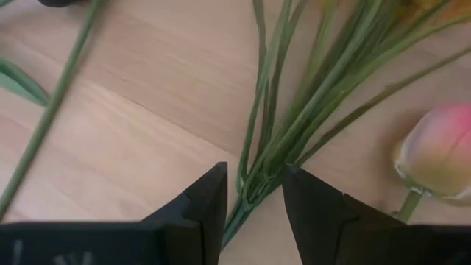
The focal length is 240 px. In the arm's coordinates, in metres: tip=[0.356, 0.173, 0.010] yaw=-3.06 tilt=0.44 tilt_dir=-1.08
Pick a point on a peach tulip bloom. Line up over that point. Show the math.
Peach tulip bloom: at (438, 158)
Spot straight below the gripper: (259, 168)
Offset right in the picture ≈ 0.074 m
Offset up in the picture ≈ 0.007 m
Picture right, in the arm's axes = (cos(yaw), sin(yaw)) = (cos(-3.06), sin(-3.06)) = (-0.997, -0.082)
Picture up, in the arm's axes = (-sin(yaw), cos(yaw)) = (0.082, -0.997)
Move = offset right * picture right + offset up * picture up = 0.074 * (-0.997, -0.082) + 0.007 * (0.082, -0.997) = (-0.073, -0.013) m
Goal = tip + move = (0.356, 0.173) + (-0.073, -0.013) = (0.283, 0.160) m
Length of the move = sqrt((-0.073)^2 + (-0.013)^2) = 0.074 m
Lined up before moving (within 0.02 m)? 0.074 >= 0.02, so no
